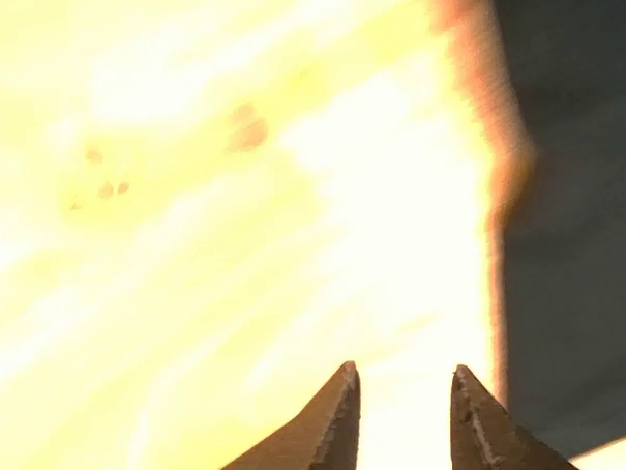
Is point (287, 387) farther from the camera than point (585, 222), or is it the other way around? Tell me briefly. Point (287, 387), by depth.
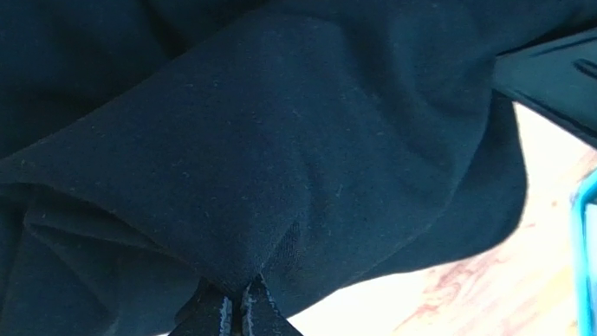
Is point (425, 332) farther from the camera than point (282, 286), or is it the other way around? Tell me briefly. Point (425, 332), by depth.
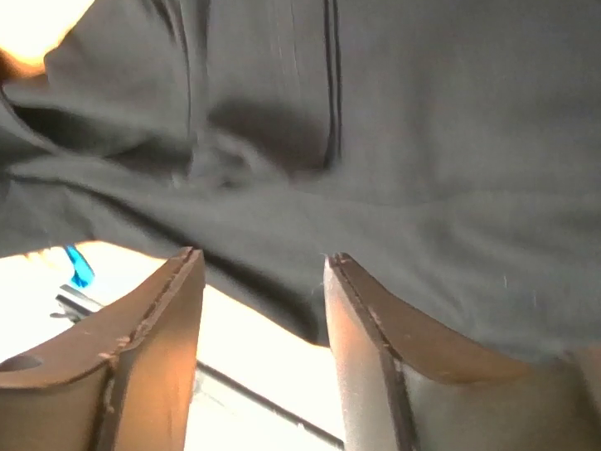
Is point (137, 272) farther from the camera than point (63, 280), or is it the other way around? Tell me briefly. Point (63, 280), by depth.
